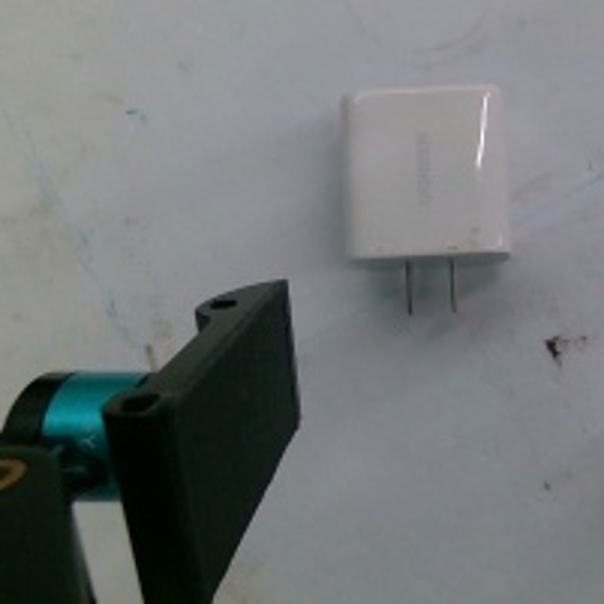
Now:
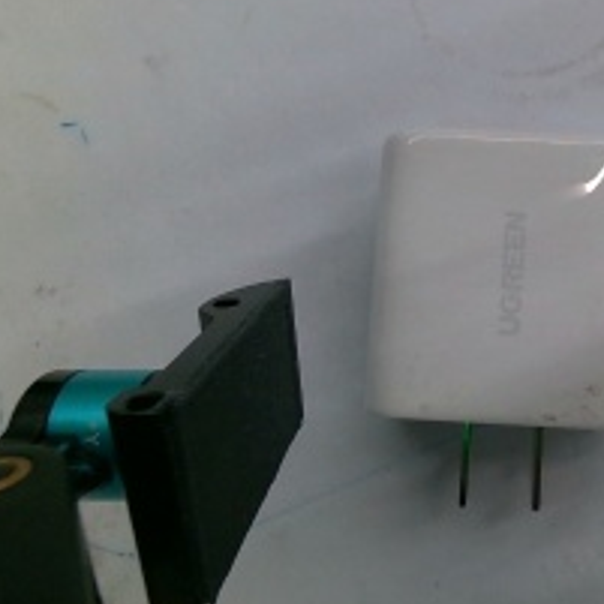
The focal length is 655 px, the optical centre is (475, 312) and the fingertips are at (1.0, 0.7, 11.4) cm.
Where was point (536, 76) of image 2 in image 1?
[436, 50]
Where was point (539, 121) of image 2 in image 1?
[443, 81]
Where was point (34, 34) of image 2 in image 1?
[101, 54]
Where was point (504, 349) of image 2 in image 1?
[422, 212]
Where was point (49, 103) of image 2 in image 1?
[117, 99]
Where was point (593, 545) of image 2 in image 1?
[499, 343]
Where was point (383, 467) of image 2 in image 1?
[361, 309]
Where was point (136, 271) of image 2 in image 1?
[191, 203]
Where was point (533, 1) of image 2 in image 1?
[430, 2]
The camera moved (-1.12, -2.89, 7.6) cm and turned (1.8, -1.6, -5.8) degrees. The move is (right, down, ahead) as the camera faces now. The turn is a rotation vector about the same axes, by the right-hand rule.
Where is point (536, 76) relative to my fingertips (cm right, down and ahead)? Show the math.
Match in image 1: (436, 50)
Lens distortion: small
With the camera's turn undone = (436, 50) rotated by (-1.8, 1.6, 5.8) degrees = (480, 72)
Disparity in x = 480 - 536 = -56 px
Pixels from centre = 480 - 475 = 5 px
Depth = (focal length · move right - pixels from centre · move ahead) / disparity = (655 · (-1.12) - 5 · 7.6) / (-56) = (-733.6 - 38) / (-56) = -771.6 / (-56) = 13.8 cm
Right of the camera = (x - centre x) · depth / focal length = (536 - 475) · 13.8 / 655 = 1.3 cm
Down from the camera = (y - centre y) · depth / focal length = (76 - 312) · 13.8 / 655 = -5.0 cm
Offset = (right, down, depth) - fingertips = (1.3, -5.0, 13.8) - (1.0, 0.7, 11.4) = (0.3, -5.7, 2.4) cm
Between the fingers? no
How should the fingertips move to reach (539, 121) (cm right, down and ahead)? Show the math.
Match in image 1: (443, 81)
Lens distortion: small
With the camera's turn undone = (443, 81) rotated by (-1.8, 1.6, 5.8) degrees = (484, 103)
Disparity in x = 484 - 539 = -55 px
Pixels from centre = 484 - 475 = 9 px
Depth = (focal length · move right - pixels from centre · move ahead) / disparity = (655 · (-1.12) - 9 · 7.6) / (-55) = (-733.6 - 68.4) / (-55) = -802 / (-55) = 14.6 cm
Right of the camera = (x - centre x) · depth / focal length = (539 - 475) · 14.6 / 655 = 1.4 cm
Down from the camera = (y - centre y) · depth / focal length = (121 - 312) · 14.6 / 655 = -4.3 cm
Offset = (right, down, depth) - fingertips = (1.4, -4.3, 14.6) - (1.0, 0.7, 11.4) = (0.4, -5.0, 3.2) cm
Between the fingers? no
